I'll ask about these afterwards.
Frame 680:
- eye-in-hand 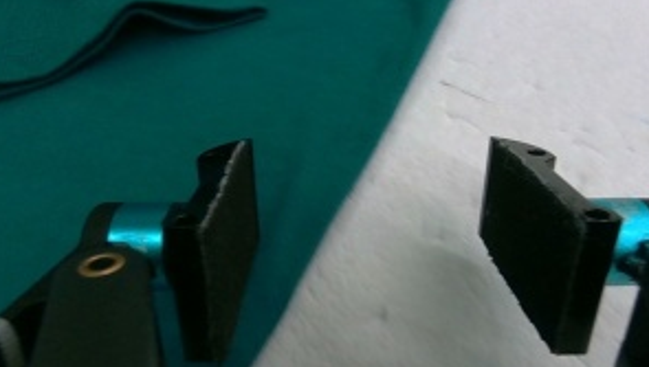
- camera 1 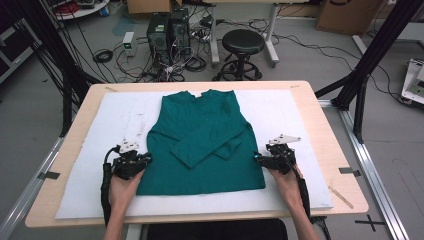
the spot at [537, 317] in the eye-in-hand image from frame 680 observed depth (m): 0.070
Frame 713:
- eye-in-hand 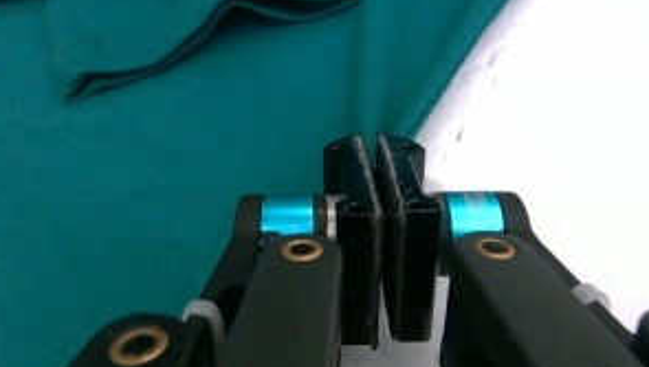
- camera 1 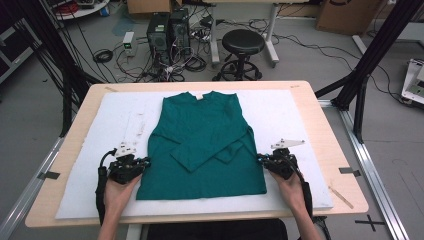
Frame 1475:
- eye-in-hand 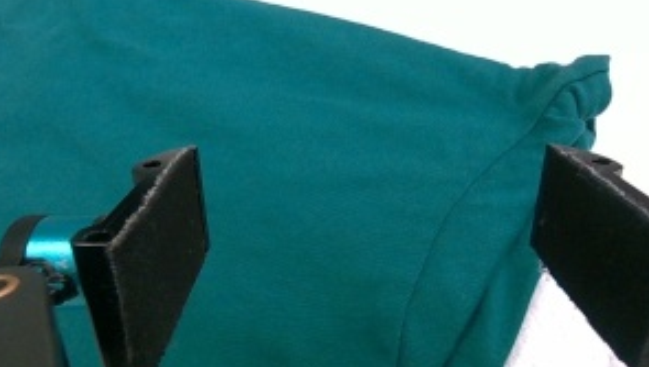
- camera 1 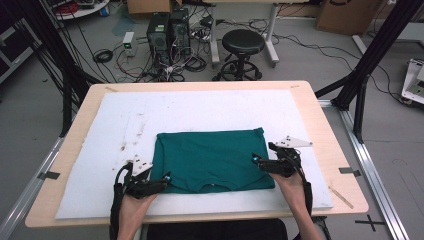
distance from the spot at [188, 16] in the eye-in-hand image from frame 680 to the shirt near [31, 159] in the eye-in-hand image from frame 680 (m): 0.059
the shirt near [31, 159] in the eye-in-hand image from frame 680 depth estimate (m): 0.125
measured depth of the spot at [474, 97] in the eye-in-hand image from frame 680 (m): 0.135
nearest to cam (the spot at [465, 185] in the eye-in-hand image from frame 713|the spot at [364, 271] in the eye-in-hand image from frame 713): spot at [364, 271] in the eye-in-hand image from frame 713
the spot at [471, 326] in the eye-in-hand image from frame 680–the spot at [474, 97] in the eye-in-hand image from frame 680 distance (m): 0.065
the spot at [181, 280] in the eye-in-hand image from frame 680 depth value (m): 0.065
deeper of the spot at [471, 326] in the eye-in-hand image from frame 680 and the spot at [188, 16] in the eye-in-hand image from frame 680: spot at [188, 16] in the eye-in-hand image from frame 680
